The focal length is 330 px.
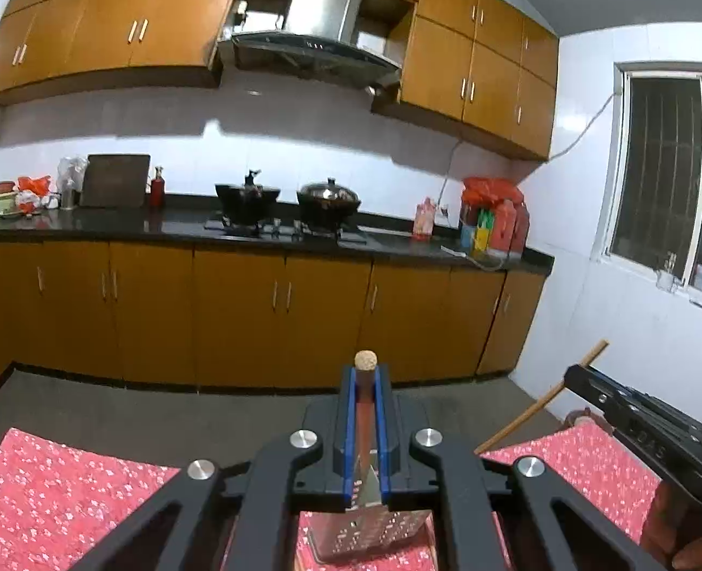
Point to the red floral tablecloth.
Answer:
[59,497]

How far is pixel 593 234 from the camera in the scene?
1.490 m

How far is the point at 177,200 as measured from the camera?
1587 mm

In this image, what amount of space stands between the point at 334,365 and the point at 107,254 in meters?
1.157

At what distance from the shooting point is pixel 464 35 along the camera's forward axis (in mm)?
1371

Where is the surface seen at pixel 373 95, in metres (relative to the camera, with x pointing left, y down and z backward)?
(-0.124, -1.112, -1.717)

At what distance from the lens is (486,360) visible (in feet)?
6.131

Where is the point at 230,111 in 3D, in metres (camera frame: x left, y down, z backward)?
(0.657, -0.941, -1.537)

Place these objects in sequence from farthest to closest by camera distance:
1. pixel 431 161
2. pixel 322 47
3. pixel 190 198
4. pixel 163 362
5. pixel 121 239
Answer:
1. pixel 431 161
2. pixel 190 198
3. pixel 163 362
4. pixel 322 47
5. pixel 121 239

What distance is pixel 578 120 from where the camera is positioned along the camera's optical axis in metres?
1.517

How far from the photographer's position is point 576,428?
1.973 ft

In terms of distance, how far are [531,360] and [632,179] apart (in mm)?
1315

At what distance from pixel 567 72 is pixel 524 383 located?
2138mm

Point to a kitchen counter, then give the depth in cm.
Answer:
(177, 224), 129.1 cm

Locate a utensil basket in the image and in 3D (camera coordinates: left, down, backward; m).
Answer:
(371,535), at (-0.020, 0.270, -0.286)

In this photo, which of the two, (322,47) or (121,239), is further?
(322,47)

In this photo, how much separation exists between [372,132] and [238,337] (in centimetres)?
134.6

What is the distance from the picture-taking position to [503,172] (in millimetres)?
2132

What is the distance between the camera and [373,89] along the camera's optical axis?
169.5 centimetres

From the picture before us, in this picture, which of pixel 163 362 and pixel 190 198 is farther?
pixel 190 198
